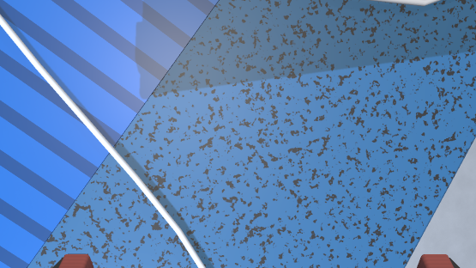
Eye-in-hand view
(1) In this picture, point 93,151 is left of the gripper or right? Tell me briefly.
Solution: Going by the photo, left.
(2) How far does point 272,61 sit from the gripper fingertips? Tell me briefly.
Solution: Around 11.3 centimetres to point 272,61.
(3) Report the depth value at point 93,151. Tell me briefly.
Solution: 19.7 centimetres or so.
